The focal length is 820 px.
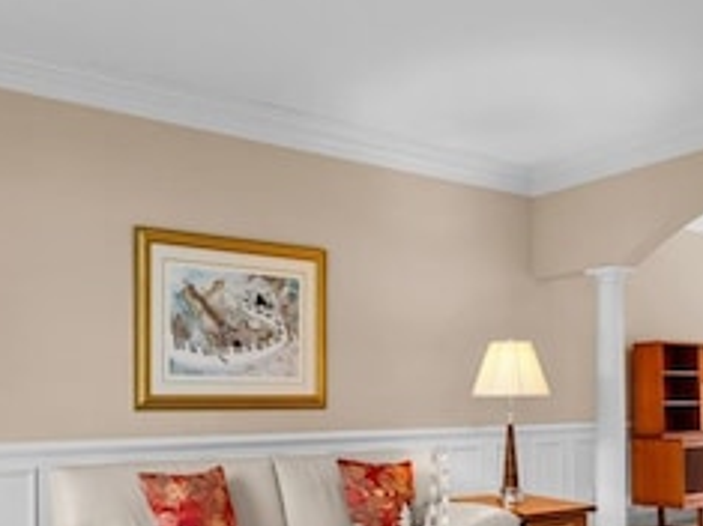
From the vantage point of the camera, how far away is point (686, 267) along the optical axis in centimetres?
751

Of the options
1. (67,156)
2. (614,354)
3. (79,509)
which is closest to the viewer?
(79,509)

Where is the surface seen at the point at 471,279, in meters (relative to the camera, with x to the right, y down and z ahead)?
(0.83, 0.15, 5.69)

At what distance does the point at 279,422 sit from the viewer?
4.66m

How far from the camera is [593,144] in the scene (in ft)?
18.0

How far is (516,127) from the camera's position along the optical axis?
5142 millimetres

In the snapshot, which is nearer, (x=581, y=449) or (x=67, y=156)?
(x=67, y=156)

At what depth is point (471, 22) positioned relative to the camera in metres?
3.80

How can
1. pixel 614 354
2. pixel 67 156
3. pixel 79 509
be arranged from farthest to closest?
1. pixel 614 354
2. pixel 67 156
3. pixel 79 509

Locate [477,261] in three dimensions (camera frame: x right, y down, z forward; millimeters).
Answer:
(877, 30, 5746)

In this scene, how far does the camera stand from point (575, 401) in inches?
245

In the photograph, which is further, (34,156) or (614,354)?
(614,354)

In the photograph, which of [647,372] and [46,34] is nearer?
[46,34]

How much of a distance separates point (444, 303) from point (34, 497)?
2860 mm

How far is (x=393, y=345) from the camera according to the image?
17.2 feet

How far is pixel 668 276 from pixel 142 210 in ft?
16.2

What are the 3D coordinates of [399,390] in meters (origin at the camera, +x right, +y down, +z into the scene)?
(0.31, 0.85, 5.21)

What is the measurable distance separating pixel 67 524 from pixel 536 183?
401 cm

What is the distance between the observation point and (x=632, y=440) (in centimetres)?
668

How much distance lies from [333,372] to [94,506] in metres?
1.77

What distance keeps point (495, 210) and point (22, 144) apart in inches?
125

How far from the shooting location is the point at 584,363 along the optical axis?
6.30m

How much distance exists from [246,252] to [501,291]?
2.05 metres
